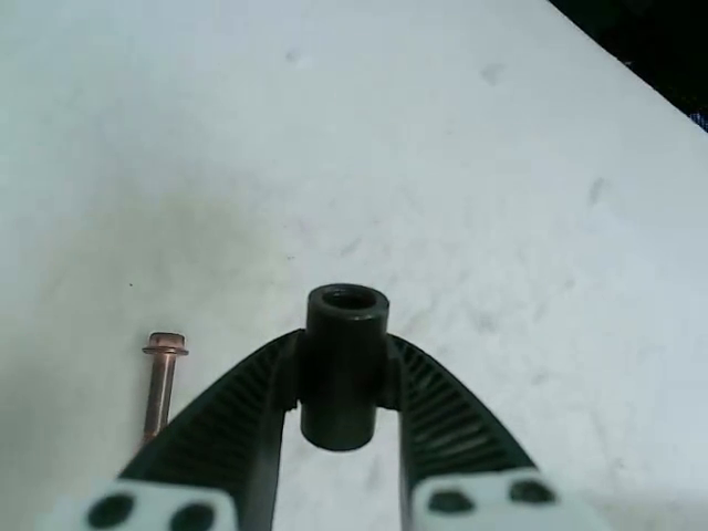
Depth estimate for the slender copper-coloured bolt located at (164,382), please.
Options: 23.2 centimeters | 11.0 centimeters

23.2 centimeters

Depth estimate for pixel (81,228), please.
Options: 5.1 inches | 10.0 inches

10.0 inches

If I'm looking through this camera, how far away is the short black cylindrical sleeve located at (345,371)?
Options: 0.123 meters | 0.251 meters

0.123 meters

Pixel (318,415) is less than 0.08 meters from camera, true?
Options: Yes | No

No

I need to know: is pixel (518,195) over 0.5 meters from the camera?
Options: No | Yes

No

